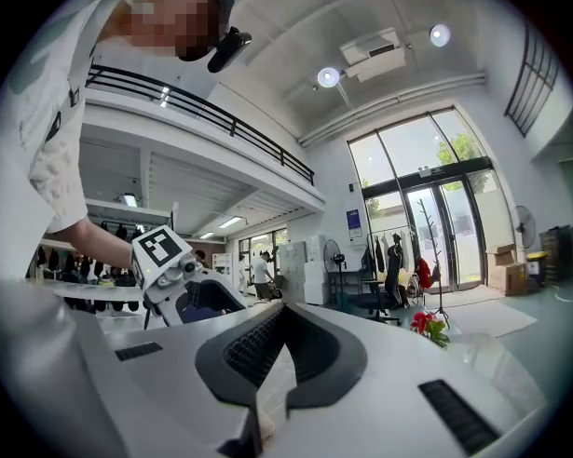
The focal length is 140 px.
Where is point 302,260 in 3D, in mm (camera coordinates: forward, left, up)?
(3601, -413, -816)

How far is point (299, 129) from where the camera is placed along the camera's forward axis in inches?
161.15

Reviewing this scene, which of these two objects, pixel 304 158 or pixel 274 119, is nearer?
pixel 274 119

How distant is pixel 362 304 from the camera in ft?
5.08

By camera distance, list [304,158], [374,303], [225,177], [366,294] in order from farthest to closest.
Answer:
1. [304,158]
2. [225,177]
3. [366,294]
4. [374,303]

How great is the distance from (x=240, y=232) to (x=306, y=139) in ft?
14.65

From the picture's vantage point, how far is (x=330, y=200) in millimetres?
3779

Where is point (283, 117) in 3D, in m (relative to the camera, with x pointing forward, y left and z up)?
(3.578, 0.083, 3.298)

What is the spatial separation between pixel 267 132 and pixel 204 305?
399.8 cm

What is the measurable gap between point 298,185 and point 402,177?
2.64 meters

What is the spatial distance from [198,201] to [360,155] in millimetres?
4565

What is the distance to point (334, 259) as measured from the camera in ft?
8.61

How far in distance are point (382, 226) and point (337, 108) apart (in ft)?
13.04

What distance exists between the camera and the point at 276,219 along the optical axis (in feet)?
16.08

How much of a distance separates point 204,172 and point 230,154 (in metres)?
0.75

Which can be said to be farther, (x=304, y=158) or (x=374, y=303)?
(x=304, y=158)

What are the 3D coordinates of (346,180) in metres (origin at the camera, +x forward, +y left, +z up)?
(3.556, -1.609, 1.335)

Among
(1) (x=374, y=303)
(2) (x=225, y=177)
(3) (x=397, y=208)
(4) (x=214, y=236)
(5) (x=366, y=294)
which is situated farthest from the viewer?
(4) (x=214, y=236)

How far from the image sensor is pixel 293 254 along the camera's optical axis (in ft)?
12.53

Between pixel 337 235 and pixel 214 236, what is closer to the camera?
pixel 337 235

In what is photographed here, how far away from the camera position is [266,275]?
357.0 centimetres

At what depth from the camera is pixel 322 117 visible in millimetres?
3993

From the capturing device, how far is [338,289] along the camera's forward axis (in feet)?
10.16
